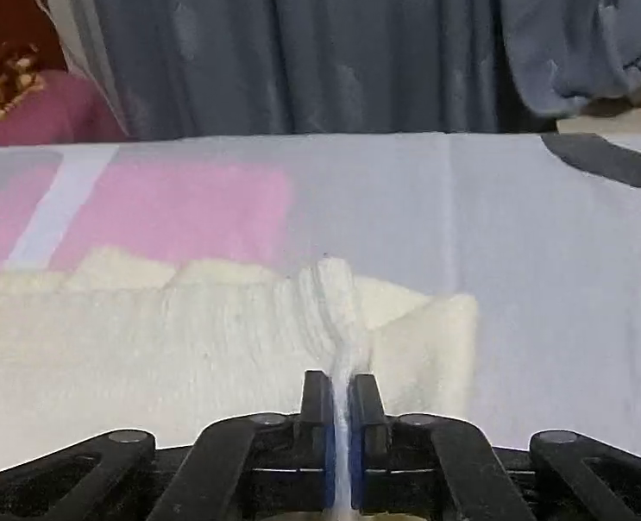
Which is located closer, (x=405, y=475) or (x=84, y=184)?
(x=405, y=475)

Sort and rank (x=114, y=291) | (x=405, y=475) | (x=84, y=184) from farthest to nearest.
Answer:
1. (x=84, y=184)
2. (x=114, y=291)
3. (x=405, y=475)

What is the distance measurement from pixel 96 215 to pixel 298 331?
0.454 ft

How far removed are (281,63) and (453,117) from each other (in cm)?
33.0

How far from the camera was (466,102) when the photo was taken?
109.6 cm

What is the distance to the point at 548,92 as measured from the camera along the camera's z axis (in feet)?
3.218

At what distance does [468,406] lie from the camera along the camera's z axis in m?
0.151

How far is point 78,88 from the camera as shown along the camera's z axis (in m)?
1.219

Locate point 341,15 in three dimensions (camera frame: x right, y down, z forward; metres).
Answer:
(0.035, -0.425, 1.051)

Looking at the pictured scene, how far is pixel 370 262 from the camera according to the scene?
0.205m

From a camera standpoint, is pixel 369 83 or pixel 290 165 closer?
pixel 290 165

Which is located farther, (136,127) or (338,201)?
(136,127)

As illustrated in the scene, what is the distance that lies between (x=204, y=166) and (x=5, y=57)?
113.2cm

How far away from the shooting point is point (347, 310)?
161 millimetres

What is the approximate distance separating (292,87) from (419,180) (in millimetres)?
945

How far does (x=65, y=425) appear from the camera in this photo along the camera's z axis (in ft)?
0.471

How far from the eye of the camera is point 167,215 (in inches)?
9.78

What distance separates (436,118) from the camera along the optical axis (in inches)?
45.57

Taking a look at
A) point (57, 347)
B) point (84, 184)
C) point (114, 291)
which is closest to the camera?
point (57, 347)

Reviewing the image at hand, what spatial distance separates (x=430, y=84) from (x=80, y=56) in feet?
2.357

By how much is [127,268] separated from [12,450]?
0.092m

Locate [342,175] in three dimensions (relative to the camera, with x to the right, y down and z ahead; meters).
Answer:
(0.009, -0.034, 0.251)

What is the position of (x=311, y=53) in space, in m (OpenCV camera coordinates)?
(-0.016, -0.367, 1.089)
